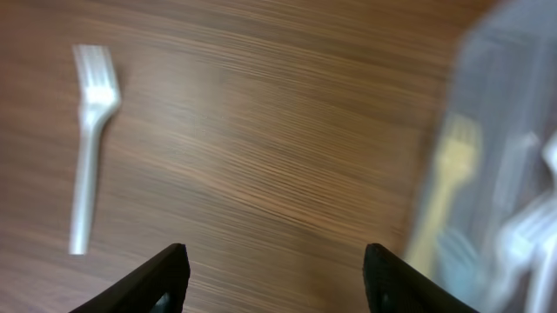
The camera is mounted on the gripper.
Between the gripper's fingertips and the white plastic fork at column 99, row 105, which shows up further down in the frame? the gripper's fingertips
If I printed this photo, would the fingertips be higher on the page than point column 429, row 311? yes
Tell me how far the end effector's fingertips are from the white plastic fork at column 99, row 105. 21.9 cm
